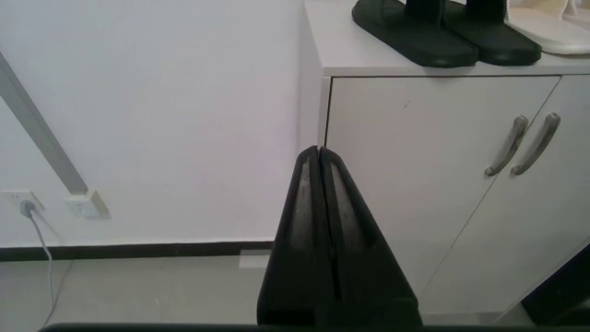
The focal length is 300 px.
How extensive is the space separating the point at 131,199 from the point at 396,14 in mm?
792

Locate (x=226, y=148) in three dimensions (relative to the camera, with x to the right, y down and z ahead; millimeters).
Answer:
(-161, -56, 740)

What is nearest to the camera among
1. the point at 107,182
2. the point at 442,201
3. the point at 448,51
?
the point at 448,51

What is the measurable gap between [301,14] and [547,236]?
24.81 inches

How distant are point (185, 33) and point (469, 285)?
2.697ft

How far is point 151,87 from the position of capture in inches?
24.89

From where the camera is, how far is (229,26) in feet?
1.86

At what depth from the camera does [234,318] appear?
2.858 feet

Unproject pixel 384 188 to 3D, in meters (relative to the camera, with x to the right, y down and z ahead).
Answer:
(0.137, 0.025, 0.438)

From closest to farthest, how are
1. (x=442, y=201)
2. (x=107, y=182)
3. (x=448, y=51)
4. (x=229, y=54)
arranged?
(x=448, y=51), (x=442, y=201), (x=229, y=54), (x=107, y=182)

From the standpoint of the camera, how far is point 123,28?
0.56 m

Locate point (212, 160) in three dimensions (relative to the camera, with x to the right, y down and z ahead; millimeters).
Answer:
(-200, -29, 762)

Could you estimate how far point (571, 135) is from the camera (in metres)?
0.40

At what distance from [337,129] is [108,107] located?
0.55 meters

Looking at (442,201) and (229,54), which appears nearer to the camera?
(442,201)

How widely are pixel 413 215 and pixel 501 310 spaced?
0.57 metres

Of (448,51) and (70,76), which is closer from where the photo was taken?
(448,51)

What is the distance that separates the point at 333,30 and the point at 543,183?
404mm

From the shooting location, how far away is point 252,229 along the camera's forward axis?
37.56 inches

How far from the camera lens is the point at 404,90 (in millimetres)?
331

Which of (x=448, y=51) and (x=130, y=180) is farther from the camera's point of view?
(x=130, y=180)

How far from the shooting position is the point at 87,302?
2.976 ft

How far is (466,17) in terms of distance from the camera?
1.273ft
